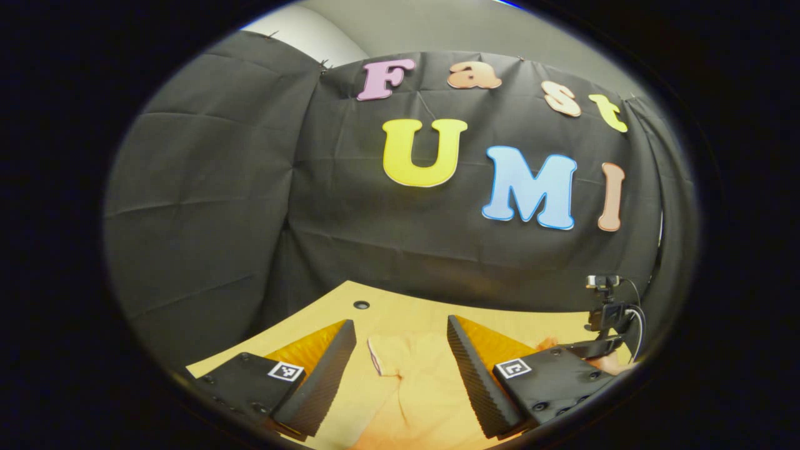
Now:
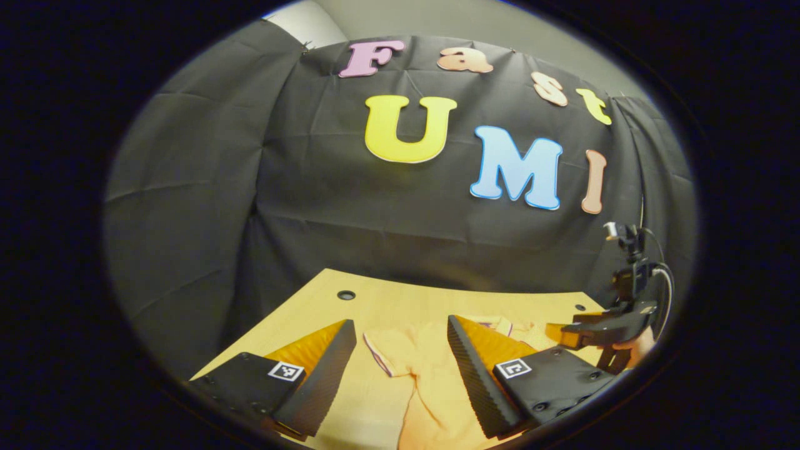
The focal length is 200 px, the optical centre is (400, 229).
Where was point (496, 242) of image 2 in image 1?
[506, 261]
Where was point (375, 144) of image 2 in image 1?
[392, 169]
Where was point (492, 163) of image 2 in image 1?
[504, 184]
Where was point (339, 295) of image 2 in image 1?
[355, 304]
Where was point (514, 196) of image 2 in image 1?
[525, 217]
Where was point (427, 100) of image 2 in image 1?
[439, 123]
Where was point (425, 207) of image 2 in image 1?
[438, 228]
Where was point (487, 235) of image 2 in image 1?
[498, 254]
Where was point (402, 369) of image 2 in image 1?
[391, 370]
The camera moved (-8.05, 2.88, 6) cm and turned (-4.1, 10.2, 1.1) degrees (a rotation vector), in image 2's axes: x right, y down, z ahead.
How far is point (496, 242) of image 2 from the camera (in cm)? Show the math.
In image 1: (506, 261)
Lens distortion: too large to triangulate
Depth by eye ≈ 69.6 cm
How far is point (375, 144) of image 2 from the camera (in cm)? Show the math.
In image 1: (392, 169)
Lens distortion: too large to triangulate
Depth by eye ≈ 71.5 cm
